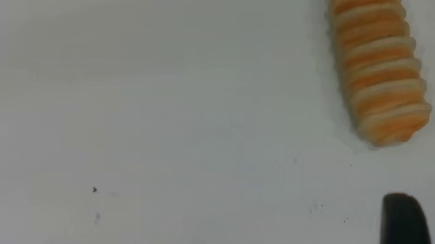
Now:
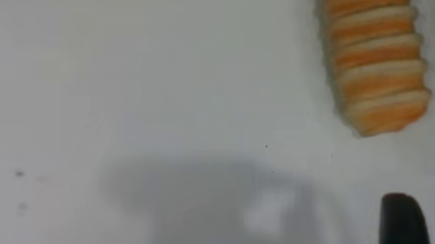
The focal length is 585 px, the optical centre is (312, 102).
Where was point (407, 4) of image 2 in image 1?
[405, 35]
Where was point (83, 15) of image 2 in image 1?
[143, 62]
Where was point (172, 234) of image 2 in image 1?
[219, 236]
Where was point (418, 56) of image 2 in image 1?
[417, 77]
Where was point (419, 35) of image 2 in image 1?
[417, 60]
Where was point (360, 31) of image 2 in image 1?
[366, 58]
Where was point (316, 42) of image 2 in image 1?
[332, 73]
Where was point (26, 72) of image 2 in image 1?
[99, 109]
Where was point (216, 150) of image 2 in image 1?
[252, 165]
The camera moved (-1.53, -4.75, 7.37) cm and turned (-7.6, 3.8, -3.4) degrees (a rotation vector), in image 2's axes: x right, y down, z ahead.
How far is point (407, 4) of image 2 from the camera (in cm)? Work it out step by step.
Match in image 1: (405, 35)
Lens distortion: small
With the camera's turn undone = (405, 35) rotated by (7.6, -3.8, 3.4) degrees = (373, -40)
Shift in y = -40 - 4 = -44 px
Pixels from centre = -40 - 102 = -142 px
Depth = (focal length * move down - pixels from centre * move ahead) / shift = (585 * (-4.75) - (-142) * 7.37) / (-44) = (-2778.75 - (-1046.54)) / (-44) = -1732.21 / (-44) = 39.4 cm
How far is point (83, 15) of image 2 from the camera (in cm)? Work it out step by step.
Match in image 1: (143, 62)
Lens distortion: small
With the camera's turn undone = (143, 62) rotated by (7.6, -3.8, 3.4) degrees = (101, -31)
Shift in y = -31 - 15 = -46 px
Pixels from centre = -31 - 102 = -133 px
Depth = (focal length * move down - pixels from centre * move ahead) / shift = (585 * (-4.75) - (-133) * 7.37) / (-46) = (-2778.75 - (-980.21)) / (-46) = -1798.54 / (-46) = 39.1 cm
